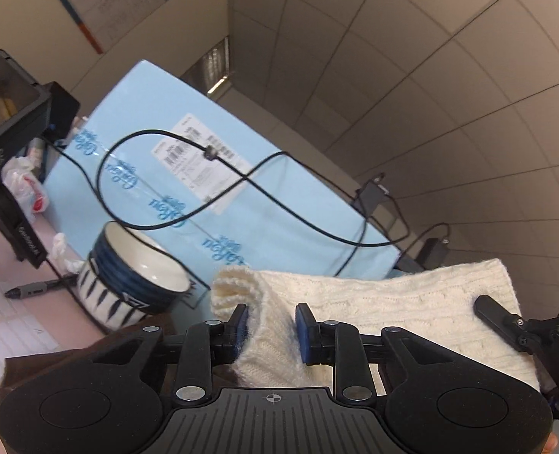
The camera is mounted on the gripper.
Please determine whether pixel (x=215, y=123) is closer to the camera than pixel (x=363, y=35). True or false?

True.

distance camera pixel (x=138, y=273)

Approx. 23.9cm.

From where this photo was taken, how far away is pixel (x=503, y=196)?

Approx. 210.0cm.

